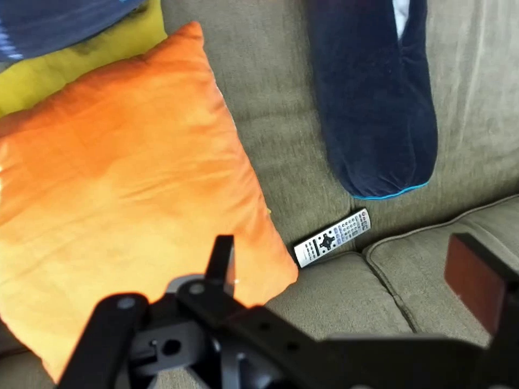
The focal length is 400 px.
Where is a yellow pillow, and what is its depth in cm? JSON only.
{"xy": [36, 76], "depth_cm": 54.2}
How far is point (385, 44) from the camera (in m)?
0.61
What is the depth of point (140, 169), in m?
0.45
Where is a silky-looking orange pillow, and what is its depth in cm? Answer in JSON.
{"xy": [82, 200], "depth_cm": 43.3}
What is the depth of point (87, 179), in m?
0.43
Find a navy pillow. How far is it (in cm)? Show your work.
Pixel: (377, 118)
Endpoints: (317, 101), (430, 92)
Apparent size = √((430 - 317)² + (101 - 92)²) = 113 px
Actual size ≈ 19.0 cm
Distance = focal length · actual size / apparent size = 400 · 19.0 / 113 = 67.3 cm
